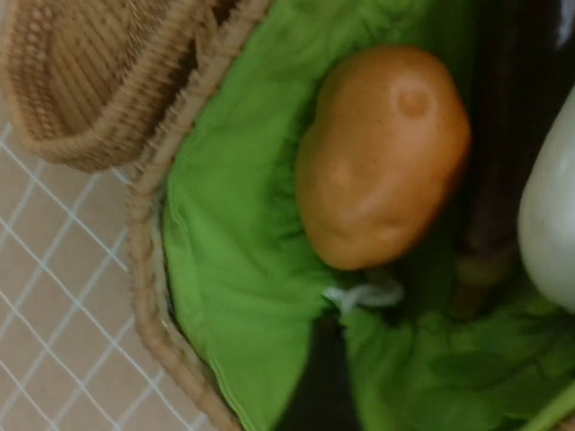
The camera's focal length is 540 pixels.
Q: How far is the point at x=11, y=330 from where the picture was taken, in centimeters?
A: 39.4 cm
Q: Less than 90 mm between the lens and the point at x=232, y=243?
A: no
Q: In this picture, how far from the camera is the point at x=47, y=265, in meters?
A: 0.370 m
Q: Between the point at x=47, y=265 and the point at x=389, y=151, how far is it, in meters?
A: 0.273 m
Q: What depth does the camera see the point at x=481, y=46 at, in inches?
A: 8.4 in
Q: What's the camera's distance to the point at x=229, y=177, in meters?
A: 0.206 m
